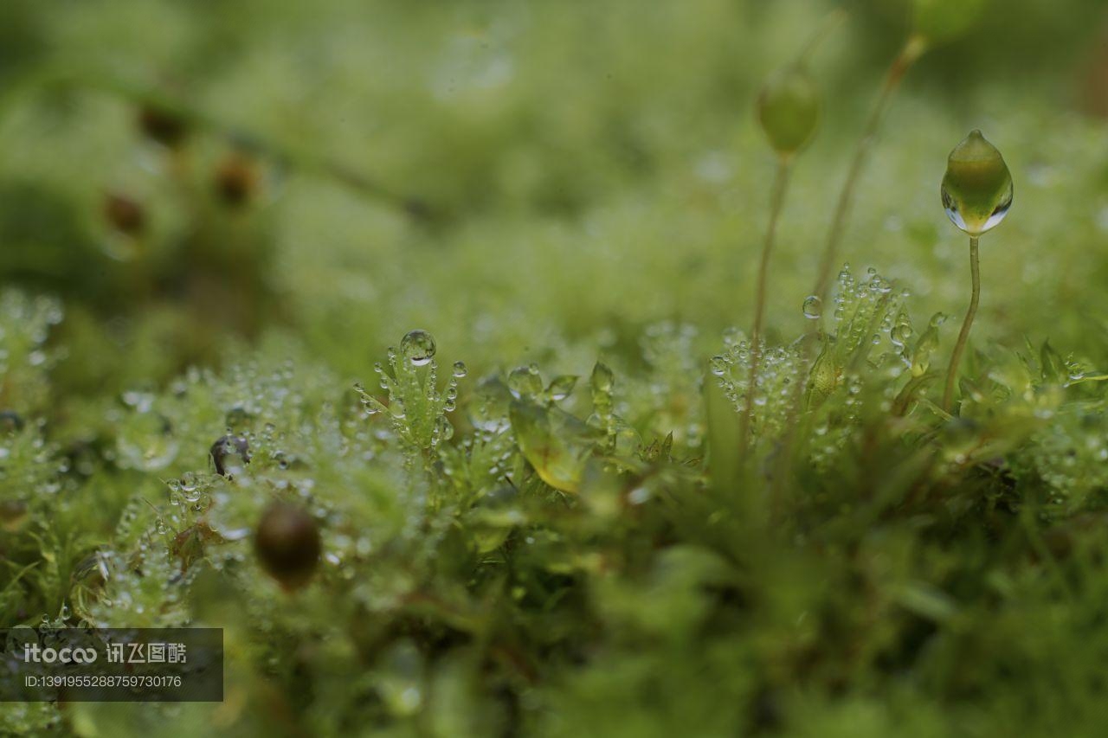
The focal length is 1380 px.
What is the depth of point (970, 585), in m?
0.045
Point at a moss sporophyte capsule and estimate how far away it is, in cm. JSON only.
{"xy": [974, 216], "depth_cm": 4.8}
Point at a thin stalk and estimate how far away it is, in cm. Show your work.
Position in the image: (837, 233)
Edges: (774, 496), (913, 34)
Size in the image = √((913 - 774)² + (496 - 34)²) = 482 px
Actual size ≈ 1.7 cm
Depth = focal length · actual size / size in the image = 1380 · 1.7 / 482 = 4.9 cm
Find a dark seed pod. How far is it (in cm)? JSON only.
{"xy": [287, 544], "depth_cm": 4.3}
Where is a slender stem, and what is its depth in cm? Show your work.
Position in the image: (762, 296)
Edges: (739, 458), (783, 157)
Size in the image = √((783 - 739)² + (458 - 157)²) = 304 px
Actual size ≈ 1.1 cm
Depth = focal length · actual size / size in the image = 1380 · 1.1 / 304 = 5.0 cm
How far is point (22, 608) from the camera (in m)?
0.055
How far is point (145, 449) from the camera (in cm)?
5.9
